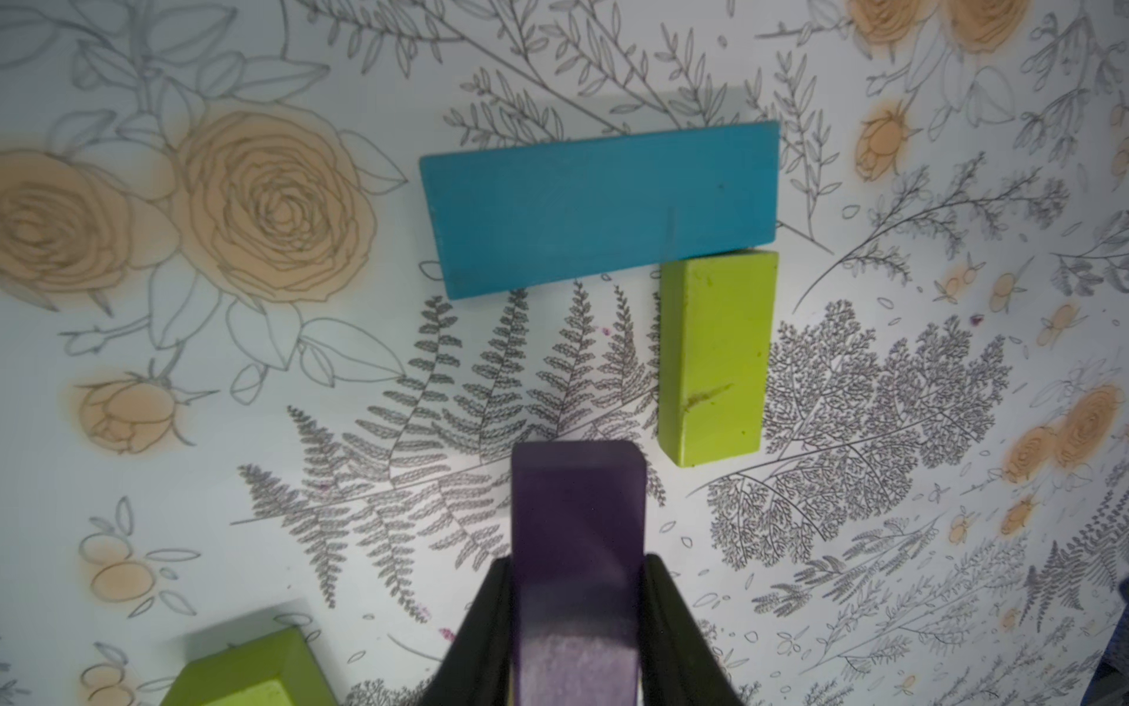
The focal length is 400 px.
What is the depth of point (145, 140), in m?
0.080
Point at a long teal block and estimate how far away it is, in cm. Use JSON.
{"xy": [550, 212], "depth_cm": 9.2}
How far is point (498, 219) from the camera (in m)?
0.089
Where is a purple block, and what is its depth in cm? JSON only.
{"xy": [578, 481], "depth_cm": 8.2}
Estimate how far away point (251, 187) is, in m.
0.087
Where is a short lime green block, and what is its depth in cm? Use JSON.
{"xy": [719, 292], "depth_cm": 10.9}
